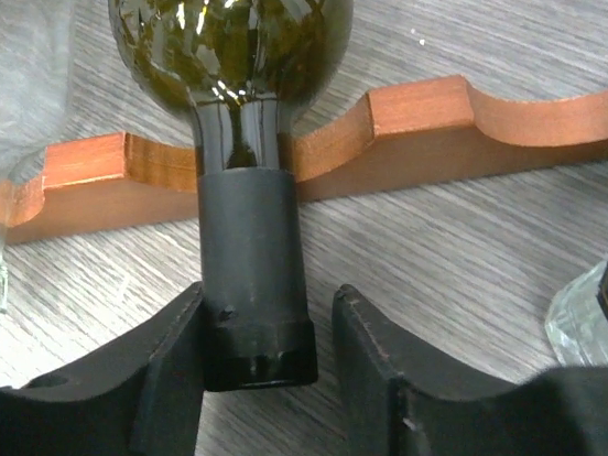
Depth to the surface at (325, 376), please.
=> 14.6 cm.
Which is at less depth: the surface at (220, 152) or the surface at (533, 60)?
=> The surface at (220, 152).
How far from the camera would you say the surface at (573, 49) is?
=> 17.7 cm.
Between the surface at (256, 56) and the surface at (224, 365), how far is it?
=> 8.0 cm.
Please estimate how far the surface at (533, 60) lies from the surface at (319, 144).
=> 9.1 cm.
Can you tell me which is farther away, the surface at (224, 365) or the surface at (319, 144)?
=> The surface at (319, 144).
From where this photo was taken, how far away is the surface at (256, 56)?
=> 12.7 cm.
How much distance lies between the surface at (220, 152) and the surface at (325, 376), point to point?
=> 7.4 cm.
